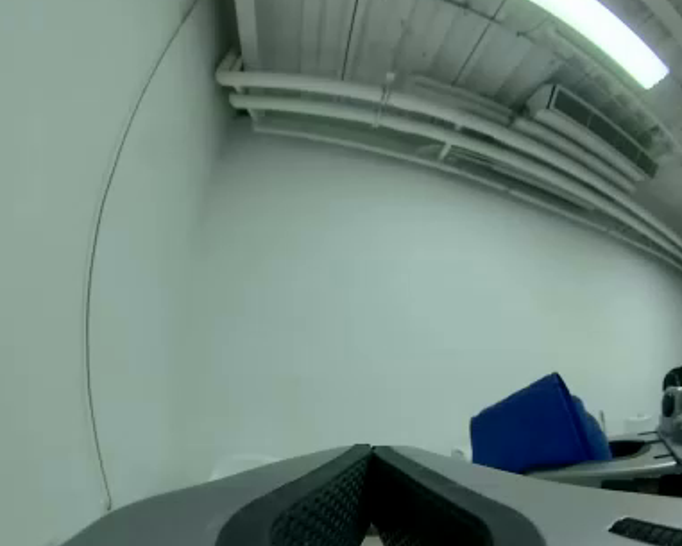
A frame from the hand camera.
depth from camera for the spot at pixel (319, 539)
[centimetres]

roughly 5.9 centimetres

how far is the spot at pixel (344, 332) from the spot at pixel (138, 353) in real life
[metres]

roughly 1.123 metres

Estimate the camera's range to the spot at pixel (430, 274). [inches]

roughly 70.6 inches

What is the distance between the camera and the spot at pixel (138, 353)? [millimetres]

roughly 1119 millimetres

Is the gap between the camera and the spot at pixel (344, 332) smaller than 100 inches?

yes

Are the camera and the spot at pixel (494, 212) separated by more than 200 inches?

no

